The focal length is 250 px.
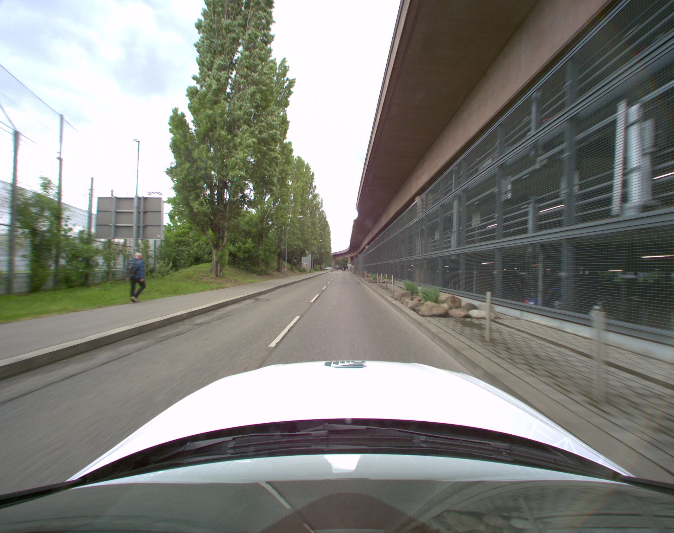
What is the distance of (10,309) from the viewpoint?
23.4ft

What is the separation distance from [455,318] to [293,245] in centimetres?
3484

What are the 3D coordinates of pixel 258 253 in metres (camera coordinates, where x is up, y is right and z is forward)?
(1.23, -9.29, 28.24)

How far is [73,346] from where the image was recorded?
440 centimetres

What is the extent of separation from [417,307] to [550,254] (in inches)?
136

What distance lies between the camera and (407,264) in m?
19.9

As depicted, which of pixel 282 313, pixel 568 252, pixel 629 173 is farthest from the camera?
pixel 282 313

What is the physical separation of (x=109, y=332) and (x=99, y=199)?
29.9ft

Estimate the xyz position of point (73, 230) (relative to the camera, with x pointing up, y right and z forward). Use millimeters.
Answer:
(1680, -13110, 12343)

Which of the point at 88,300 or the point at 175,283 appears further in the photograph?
the point at 175,283

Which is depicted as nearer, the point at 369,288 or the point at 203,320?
the point at 203,320

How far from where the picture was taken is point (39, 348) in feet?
13.8

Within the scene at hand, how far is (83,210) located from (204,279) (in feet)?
23.8

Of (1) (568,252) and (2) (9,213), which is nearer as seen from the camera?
(1) (568,252)

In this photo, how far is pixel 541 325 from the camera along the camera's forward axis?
236 inches

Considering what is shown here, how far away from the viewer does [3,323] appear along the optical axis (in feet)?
19.2

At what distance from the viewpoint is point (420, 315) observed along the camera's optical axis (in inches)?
275

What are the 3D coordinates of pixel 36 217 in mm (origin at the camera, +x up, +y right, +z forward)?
(1818, -11910, 9834)

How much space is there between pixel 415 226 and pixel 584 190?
1245 cm

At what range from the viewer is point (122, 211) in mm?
10939

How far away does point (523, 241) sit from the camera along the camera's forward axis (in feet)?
22.1

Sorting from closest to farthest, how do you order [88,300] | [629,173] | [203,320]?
[629,173]
[203,320]
[88,300]

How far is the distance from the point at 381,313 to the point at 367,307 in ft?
3.84
